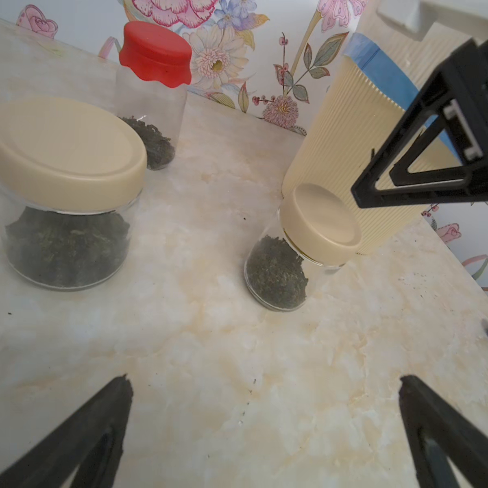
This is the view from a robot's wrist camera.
Input: If this photo were flipped upside down, would the red-capped jar appear below the beige lid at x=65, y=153?
Options: no | yes
Output: yes
Input: Scanning the camera image from right to left, does the beige lid show up earlier than the gripper?
Options: no | yes
Output: no
Input: If this photo were cropped to just its left half, would most of the beige lid survive the crop?
Options: yes | no
Output: yes
